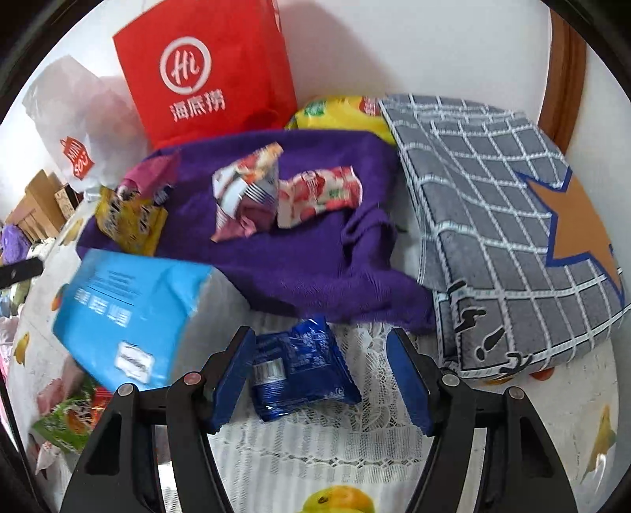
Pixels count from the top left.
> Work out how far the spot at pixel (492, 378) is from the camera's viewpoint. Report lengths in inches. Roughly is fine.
4 inches
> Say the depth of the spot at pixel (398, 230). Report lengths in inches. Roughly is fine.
8 inches
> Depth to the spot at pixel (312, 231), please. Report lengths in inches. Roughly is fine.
7 inches
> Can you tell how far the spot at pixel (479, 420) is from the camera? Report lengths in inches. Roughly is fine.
2 inches
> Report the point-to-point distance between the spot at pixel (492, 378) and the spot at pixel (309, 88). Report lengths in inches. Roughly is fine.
17 inches
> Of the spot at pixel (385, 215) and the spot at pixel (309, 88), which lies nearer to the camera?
the spot at pixel (385, 215)
